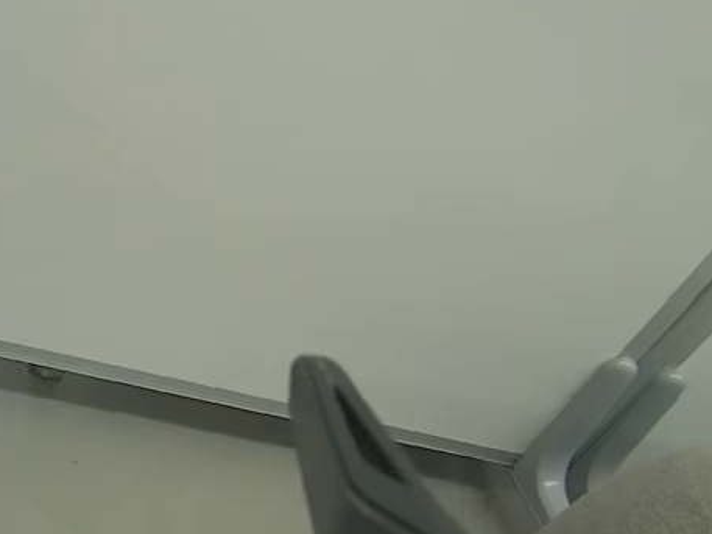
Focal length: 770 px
I want to know how far the spot at column 303, row 33 is from the camera.
23.6 inches
I want to know how far the spot at column 351, row 7 is from the camera.
23.7 inches
I want to know how far the spot at column 94, row 352 is from the camera.
27.8 inches
I want to know how far the spot at column 338, row 83 is from the camera.
24.9 inches
I want to know how far the spot at column 84, row 260 is from the camera.
25.4 inches
I want to know how far the spot at column 259, row 80 is from the camera.
24.0 inches
